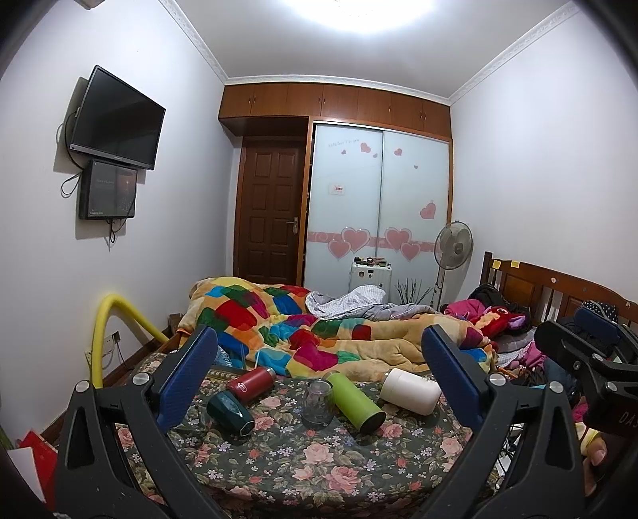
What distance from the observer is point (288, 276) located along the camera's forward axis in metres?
3.111

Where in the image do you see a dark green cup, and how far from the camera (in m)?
(231, 411), 0.384 m

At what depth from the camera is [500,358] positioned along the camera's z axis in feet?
2.968

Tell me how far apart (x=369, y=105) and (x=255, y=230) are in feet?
6.659

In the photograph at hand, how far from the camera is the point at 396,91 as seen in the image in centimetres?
214.2

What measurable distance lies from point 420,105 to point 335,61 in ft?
3.510

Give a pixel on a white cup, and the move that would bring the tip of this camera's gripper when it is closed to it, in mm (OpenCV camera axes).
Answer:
(411, 391), offset (203, 262, 325)

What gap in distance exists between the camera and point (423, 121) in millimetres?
2222

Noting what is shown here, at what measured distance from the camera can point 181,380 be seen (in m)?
0.074

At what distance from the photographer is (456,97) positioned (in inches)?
77.49

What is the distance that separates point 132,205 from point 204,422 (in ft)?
4.191

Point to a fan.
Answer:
(453,248)

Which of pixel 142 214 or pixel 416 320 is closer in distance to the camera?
pixel 416 320

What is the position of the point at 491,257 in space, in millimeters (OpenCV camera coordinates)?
(1331, 1, 1567)

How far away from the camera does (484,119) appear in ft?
5.147

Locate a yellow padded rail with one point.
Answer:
[98,340]

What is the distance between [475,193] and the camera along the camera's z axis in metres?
1.876

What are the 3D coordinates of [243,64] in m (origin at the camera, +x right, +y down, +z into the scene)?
(-0.782, -1.974, 1.855)

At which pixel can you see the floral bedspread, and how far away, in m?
[319,459], 0.341 m

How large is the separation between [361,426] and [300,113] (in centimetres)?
259.8

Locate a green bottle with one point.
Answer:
(355, 401)

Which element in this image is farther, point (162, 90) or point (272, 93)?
point (272, 93)

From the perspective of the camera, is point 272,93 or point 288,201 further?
point 288,201
